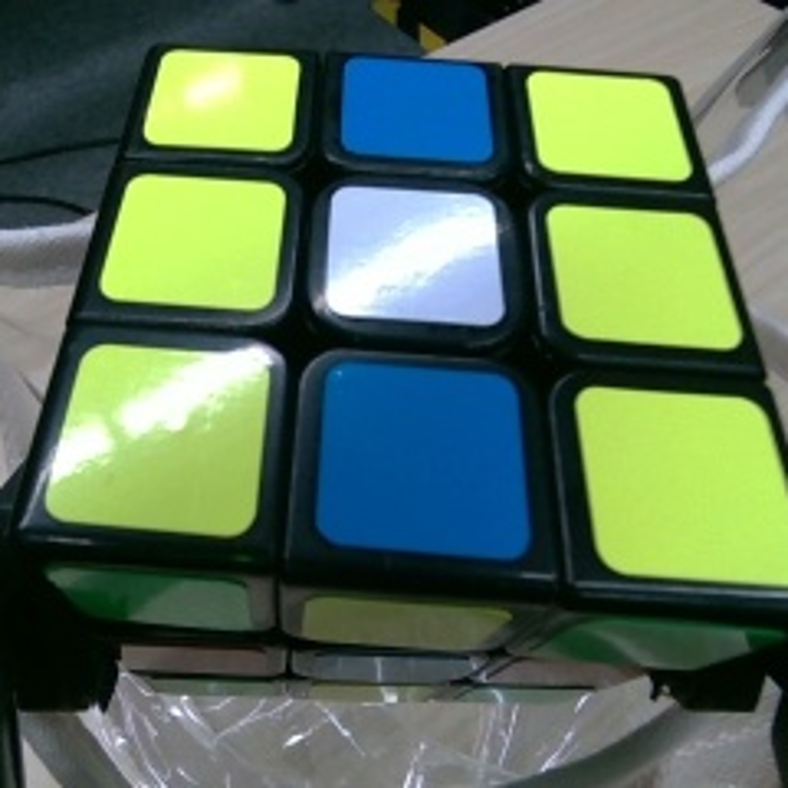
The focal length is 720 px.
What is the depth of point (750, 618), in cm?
6.0
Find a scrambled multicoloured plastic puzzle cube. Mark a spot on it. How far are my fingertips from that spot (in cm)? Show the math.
Where the fingertips would meet: pixel (362, 441), depth ≈ 11.4 cm
Scrambled multicoloured plastic puzzle cube: pixel (412, 477), depth ≈ 6.4 cm
Ahead = object depth − fingertip depth = 6.4 − 11.4 = -5.0 cm
Right of the fingertips ≈ 0.0 cm
Down from the fingertips ≈ 0.0 cm
Total distance = √(ahead² + right² + down²) = √((-5.0)² + 0.0² + 0.0²) = 5.0 cm
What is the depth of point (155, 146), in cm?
8.6
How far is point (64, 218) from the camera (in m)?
1.29
